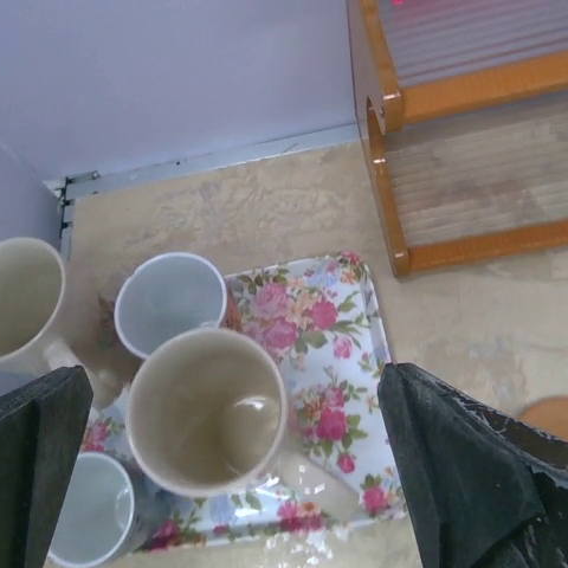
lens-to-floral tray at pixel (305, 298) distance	0.44 m.
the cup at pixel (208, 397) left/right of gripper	Left.
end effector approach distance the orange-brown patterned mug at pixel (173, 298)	0.18 m.
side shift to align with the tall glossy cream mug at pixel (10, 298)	Left 0.18 m.
